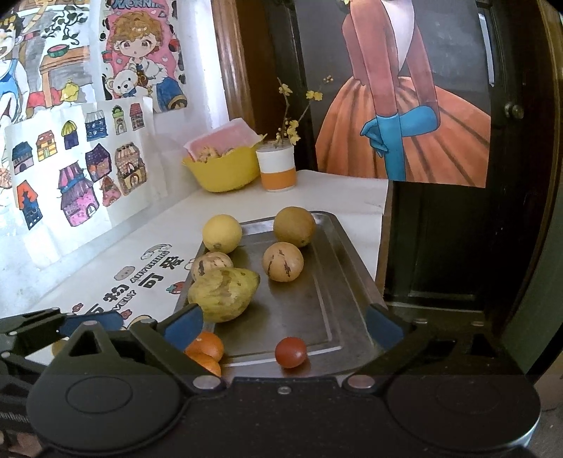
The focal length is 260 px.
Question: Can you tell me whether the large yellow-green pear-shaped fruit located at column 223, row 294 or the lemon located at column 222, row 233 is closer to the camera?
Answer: The large yellow-green pear-shaped fruit.

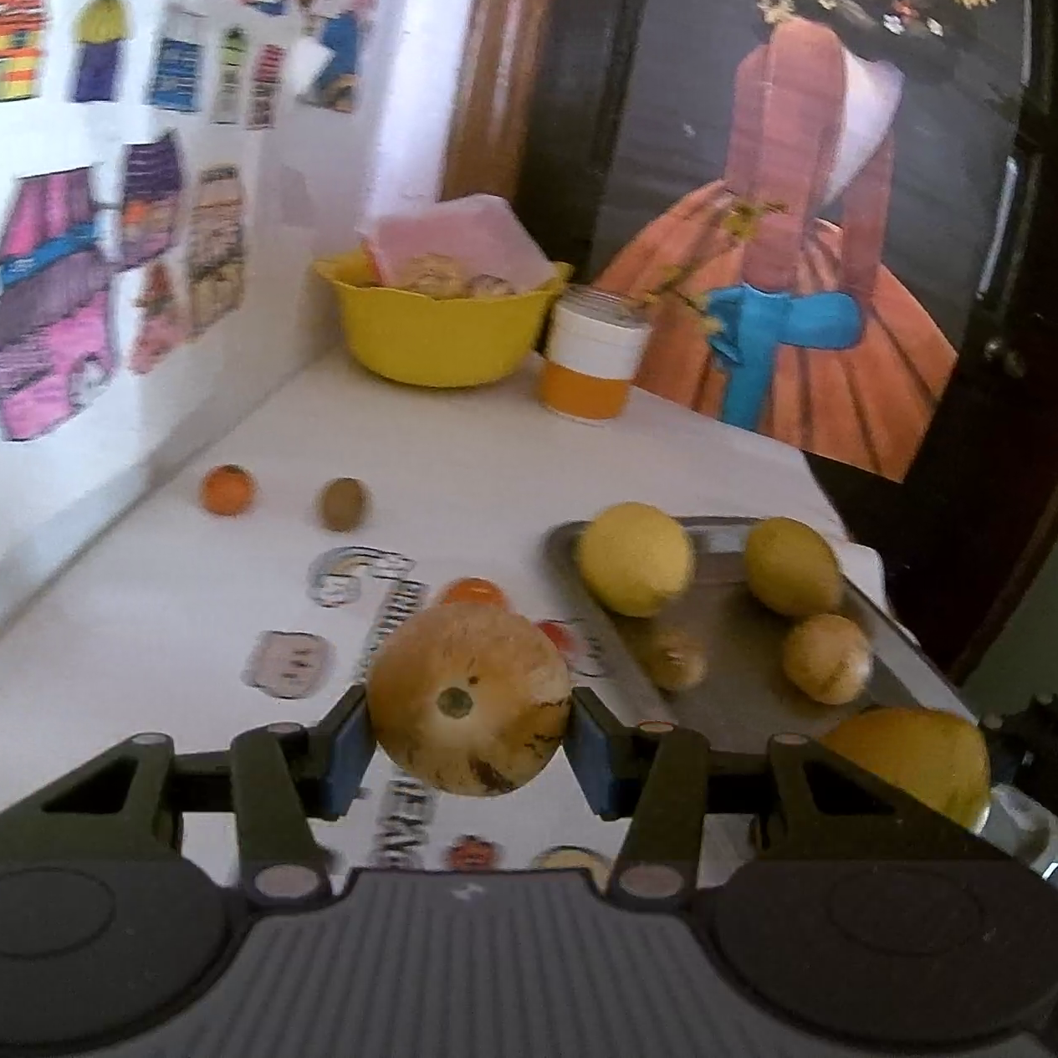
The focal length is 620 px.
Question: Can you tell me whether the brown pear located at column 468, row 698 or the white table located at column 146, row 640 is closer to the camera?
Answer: The brown pear.

